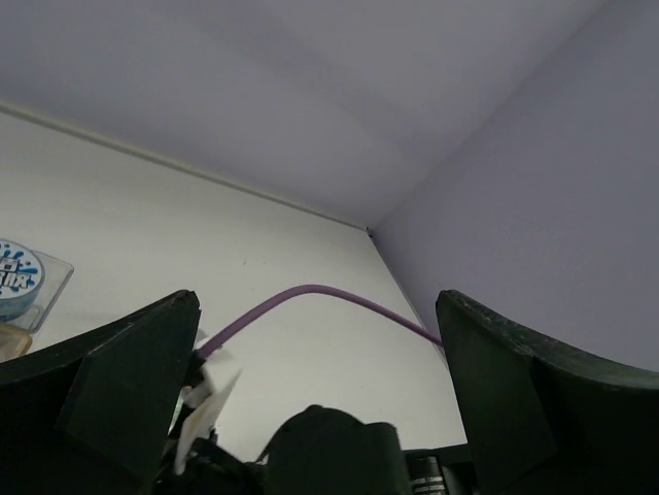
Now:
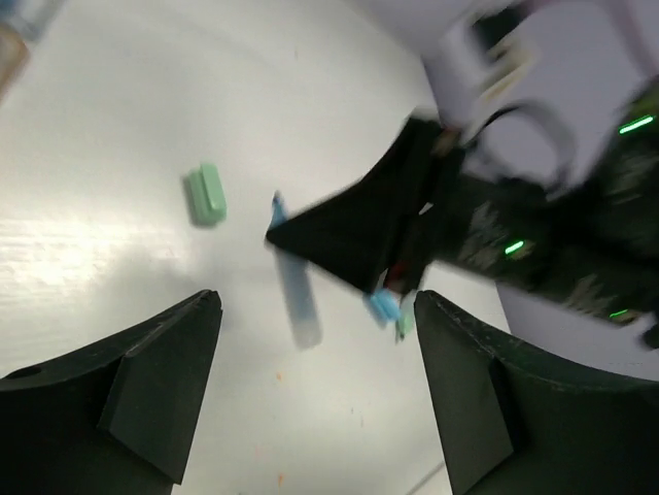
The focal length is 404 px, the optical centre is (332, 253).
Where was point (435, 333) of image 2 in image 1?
on the gripper
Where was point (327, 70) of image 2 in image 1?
[271, 267]
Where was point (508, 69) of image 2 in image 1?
moved
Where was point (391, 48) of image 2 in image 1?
[331, 230]
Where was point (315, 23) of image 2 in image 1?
[258, 234]
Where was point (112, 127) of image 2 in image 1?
hidden
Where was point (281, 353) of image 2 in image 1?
out of view
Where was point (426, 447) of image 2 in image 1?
out of view
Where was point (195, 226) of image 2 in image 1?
hidden
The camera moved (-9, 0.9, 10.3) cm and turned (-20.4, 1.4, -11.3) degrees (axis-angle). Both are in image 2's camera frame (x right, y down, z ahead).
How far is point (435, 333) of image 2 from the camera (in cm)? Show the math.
Match in image 1: it moves with the camera, so can't triangulate
Depth by eye: about 12.1 cm
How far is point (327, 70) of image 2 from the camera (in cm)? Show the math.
Match in image 1: (271, 267)
Lens distortion: small
Corrected for the turn = (271, 267) rotated by (20.4, -1.4, 11.3) degrees = (270, 105)
Shift in x = 270 - 327 = -57 px
Pixels from centre = 270 - 332 = -62 px
Depth = (focal length * move right - pixels from centre * move ahead) / shift = (404 * (-9) - (-62) * 10.3) / (-57) = (-3636 - (-638.6)) / (-57) = -2997.4 / (-57) = 52.6 cm
